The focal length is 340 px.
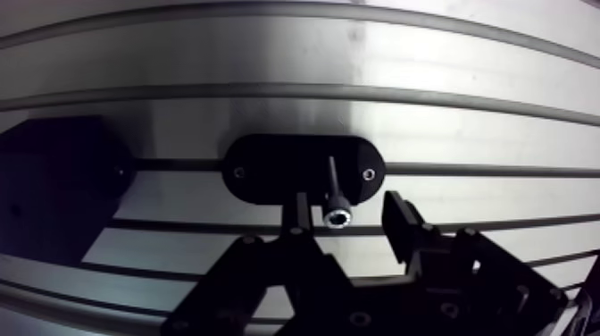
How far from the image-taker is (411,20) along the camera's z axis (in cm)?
18.9

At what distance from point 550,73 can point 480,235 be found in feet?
0.546

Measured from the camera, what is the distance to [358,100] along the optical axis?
206mm

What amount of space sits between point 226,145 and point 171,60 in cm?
6.4

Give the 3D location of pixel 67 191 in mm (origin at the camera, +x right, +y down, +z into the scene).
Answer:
(-127, 12, 168)

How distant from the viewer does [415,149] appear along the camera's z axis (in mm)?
218

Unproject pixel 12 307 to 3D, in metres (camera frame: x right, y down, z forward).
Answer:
(-0.326, 0.161, 0.284)

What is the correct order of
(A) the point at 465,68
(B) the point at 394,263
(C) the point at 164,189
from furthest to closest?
(B) the point at 394,263 > (C) the point at 164,189 > (A) the point at 465,68

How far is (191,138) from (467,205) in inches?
8.16

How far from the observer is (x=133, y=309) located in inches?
11.29

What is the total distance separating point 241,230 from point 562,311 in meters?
0.210

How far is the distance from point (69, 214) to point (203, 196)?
0.094 meters

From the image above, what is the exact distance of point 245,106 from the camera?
207 mm

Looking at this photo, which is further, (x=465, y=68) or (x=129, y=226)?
(x=129, y=226)

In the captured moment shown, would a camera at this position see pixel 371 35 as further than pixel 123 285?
No

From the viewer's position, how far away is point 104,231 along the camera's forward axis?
247mm

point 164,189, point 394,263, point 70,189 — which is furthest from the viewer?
point 394,263

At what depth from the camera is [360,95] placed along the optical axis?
0.688 feet

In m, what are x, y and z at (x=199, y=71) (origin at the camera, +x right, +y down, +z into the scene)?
(-0.053, -0.060, 0.197)

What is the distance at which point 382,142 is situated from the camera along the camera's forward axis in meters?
0.216

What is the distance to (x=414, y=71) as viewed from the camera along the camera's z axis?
0.197 meters

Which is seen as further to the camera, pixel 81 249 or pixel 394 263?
pixel 394 263

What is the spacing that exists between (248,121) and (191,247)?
0.109 m
